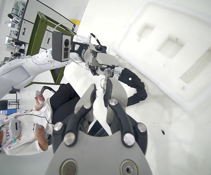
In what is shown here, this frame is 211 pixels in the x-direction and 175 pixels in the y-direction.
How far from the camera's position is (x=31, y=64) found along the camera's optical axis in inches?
12.76

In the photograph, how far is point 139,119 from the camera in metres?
0.283

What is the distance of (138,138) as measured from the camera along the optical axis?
61mm

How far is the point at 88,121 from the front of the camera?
0.084 m

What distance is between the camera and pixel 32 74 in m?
0.349

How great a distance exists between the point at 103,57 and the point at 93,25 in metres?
0.351

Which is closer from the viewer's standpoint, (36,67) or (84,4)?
(36,67)

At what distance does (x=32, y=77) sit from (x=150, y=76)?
0.490 metres

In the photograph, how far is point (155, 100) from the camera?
9.91 inches

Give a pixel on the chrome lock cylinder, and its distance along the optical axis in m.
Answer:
(107, 72), 0.189 m

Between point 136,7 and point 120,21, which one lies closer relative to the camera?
point 136,7

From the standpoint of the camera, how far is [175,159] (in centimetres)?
20.7

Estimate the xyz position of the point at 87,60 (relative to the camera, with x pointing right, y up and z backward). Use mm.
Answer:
(-49, 77, -258)

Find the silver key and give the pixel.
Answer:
[104, 83]

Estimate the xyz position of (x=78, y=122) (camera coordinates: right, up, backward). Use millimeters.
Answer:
(-21, -33, -69)

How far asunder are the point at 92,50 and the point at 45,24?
0.650 m

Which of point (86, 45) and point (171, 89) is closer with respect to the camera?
point (171, 89)

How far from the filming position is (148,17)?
23.5 cm

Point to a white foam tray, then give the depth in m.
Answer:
[165, 41], 0.209 m

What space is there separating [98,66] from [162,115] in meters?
0.252
